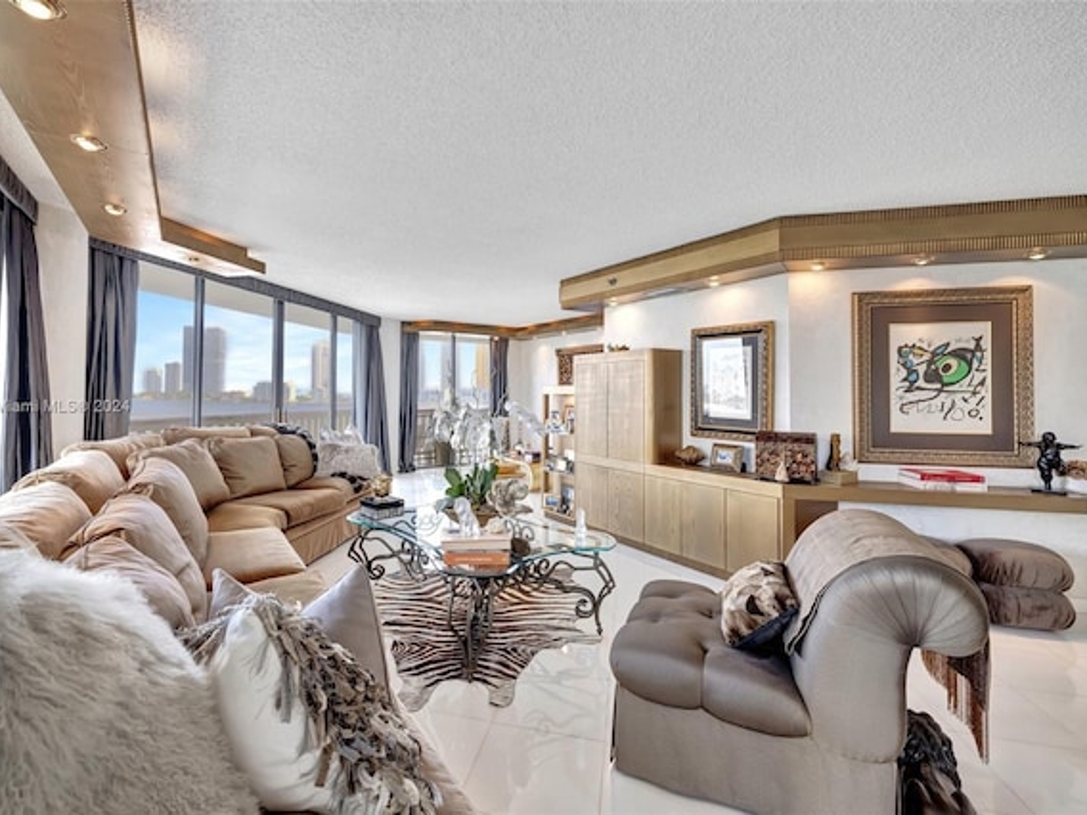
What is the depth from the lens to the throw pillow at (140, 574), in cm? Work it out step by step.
Edges: (69, 548), (192, 623)
Actual span across the line of sight ≈ 38.8 cm
Span in the image = √((192 − 69)² + (623 − 548)²) = 144 px
Focal length ≈ 520 px
Distance from the camera = focal length × actual span ÷ span in the image = 520 × 38.8 ÷ 144 = 140.1 cm
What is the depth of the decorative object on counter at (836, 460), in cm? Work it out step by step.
Edges: (839, 433), (839, 485)
Actual span across the line of sight ≈ 35.1 cm
Span in the image = 485 − 433 = 52 px
Distance from the camera = focal length × actual span ÷ span in the image = 520 × 35.1 ÷ 52 = 351.0 cm
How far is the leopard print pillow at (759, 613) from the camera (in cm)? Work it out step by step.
Edges: (759, 560), (759, 654)
Actual span across the line of sight ≈ 30.9 cm
Span in the image = 654 − 560 = 94 px
Distance from the camera = focal length × actual span ÷ span in the image = 520 × 30.9 ÷ 94 = 170.9 cm
